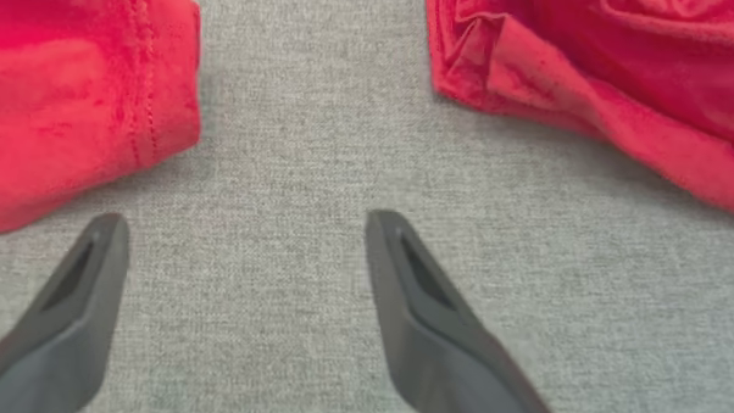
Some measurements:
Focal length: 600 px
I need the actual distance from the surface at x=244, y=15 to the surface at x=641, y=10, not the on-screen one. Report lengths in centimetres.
11.2 centimeters.
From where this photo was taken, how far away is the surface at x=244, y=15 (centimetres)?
19.5 centimeters.
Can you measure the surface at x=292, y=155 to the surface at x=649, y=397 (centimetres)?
10.8 centimeters.
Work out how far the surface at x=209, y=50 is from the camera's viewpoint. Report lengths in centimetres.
18.6 centimeters.
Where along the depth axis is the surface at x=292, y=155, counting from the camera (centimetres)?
17.5 centimeters.
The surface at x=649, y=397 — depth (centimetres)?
16.7 centimeters.
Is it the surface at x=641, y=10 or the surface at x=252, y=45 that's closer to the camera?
The surface at x=641, y=10.
